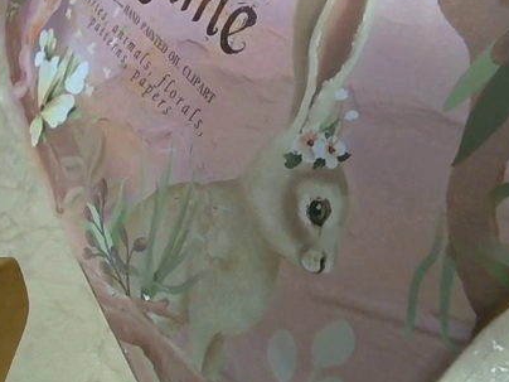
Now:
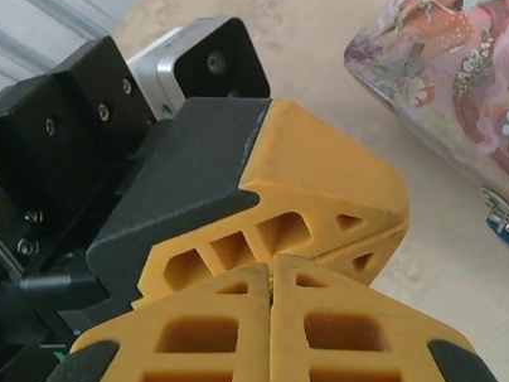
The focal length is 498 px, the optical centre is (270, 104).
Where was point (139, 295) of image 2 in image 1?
out of view
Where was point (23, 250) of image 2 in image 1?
out of view
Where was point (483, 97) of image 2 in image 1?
[26, 16]
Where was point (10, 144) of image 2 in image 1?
out of view
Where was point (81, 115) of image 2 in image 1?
out of view
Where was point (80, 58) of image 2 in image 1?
moved
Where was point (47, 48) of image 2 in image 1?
out of view
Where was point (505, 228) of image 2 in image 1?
hidden
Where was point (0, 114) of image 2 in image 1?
moved
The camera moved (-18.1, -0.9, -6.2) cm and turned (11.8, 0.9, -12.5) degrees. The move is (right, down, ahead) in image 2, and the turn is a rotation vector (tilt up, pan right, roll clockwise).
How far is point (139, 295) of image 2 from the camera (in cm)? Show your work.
In image 1: out of view, so can't triangulate
Estimated depth ≈ 11.0 cm
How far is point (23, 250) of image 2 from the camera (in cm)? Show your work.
In image 1: out of view, so can't triangulate
Estimated depth ≈ 12.0 cm
